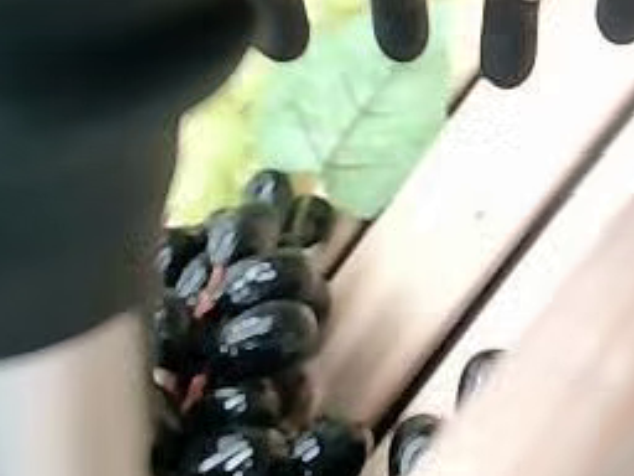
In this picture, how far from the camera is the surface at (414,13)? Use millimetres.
About 176 mm from the camera.
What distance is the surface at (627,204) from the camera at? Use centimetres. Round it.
The surface at (627,204) sits about 6 cm away.
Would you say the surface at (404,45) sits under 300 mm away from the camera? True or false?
true
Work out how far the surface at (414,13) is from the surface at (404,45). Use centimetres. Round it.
Straight line: 1 cm.
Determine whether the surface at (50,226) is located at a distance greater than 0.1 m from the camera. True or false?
false
